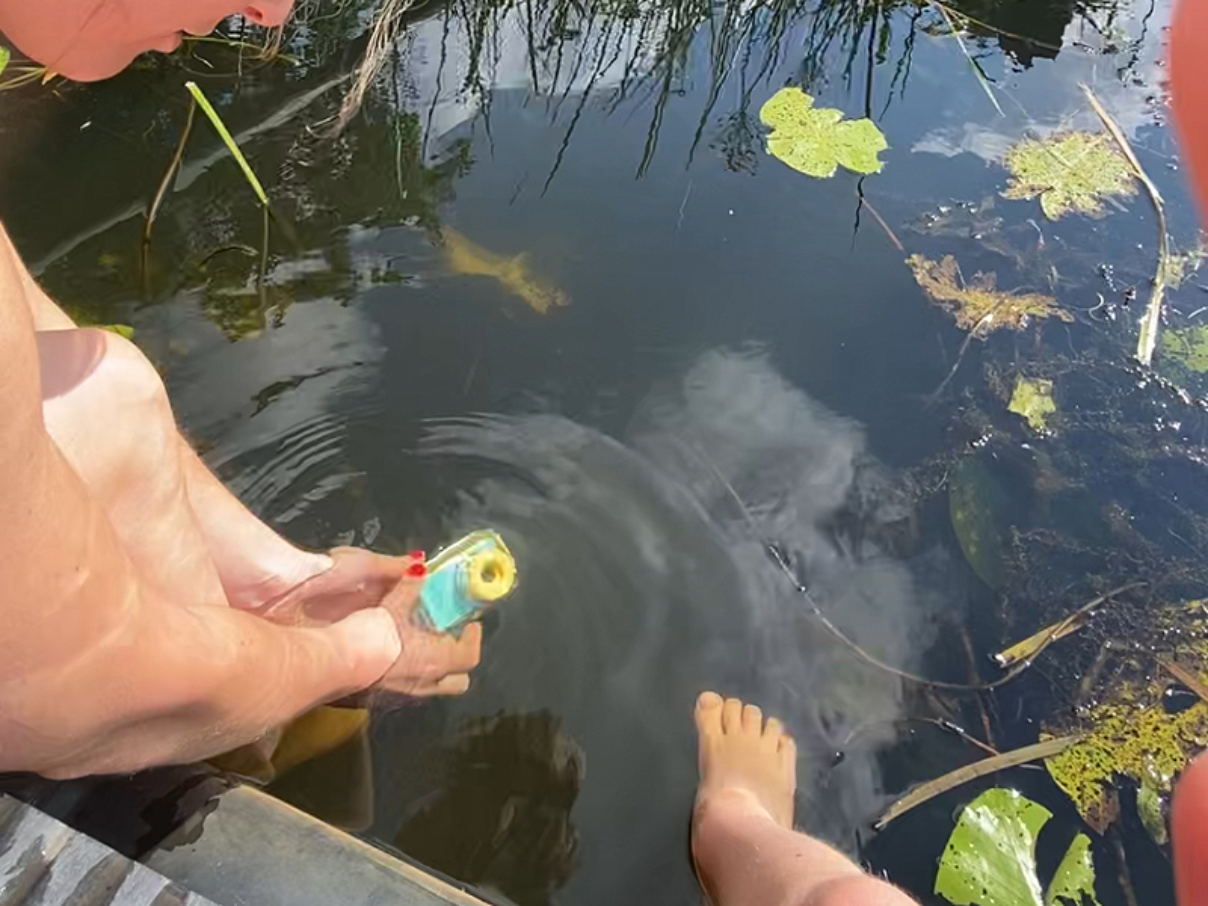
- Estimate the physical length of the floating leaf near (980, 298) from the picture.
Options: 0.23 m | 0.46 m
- 0.23 m
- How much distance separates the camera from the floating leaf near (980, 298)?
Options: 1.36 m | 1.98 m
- 1.98 m
